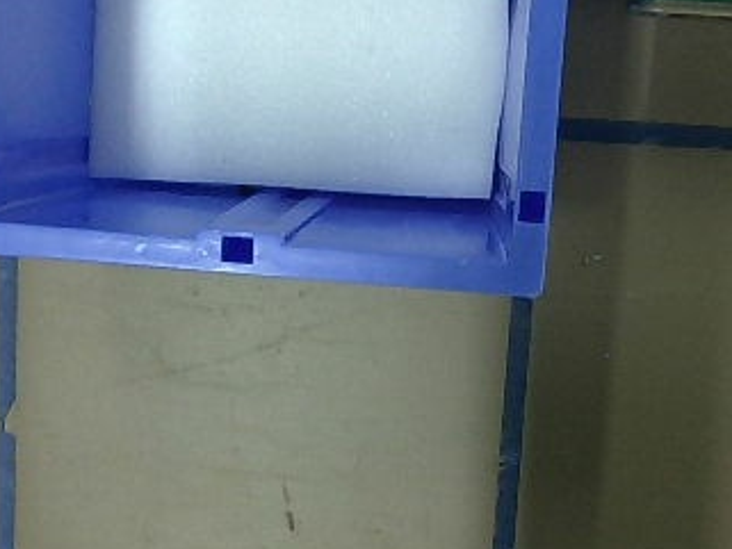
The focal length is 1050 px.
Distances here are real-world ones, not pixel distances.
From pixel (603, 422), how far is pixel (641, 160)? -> Close to 121 mm.
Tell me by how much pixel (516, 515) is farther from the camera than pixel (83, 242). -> I'd say 144 mm.
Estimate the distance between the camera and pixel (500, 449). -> Its depth is about 489 mm.
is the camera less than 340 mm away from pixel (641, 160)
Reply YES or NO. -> NO.
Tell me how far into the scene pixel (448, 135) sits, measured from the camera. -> The camera is 437 mm from pixel (448, 135).
